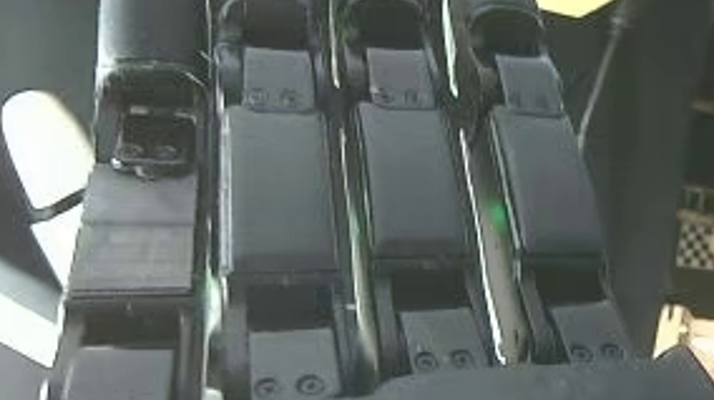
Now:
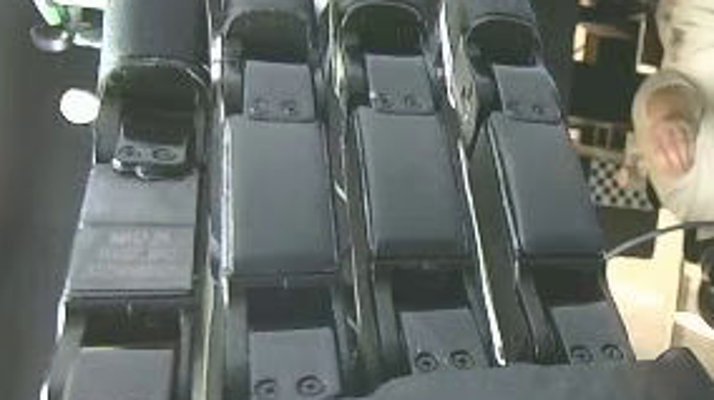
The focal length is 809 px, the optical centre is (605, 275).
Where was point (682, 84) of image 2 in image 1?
out of view
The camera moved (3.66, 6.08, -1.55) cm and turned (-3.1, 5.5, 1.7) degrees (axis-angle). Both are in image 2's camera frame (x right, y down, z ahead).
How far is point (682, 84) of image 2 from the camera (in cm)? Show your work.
In image 1: out of view, so can't triangulate
Depth ≈ 134.4 cm
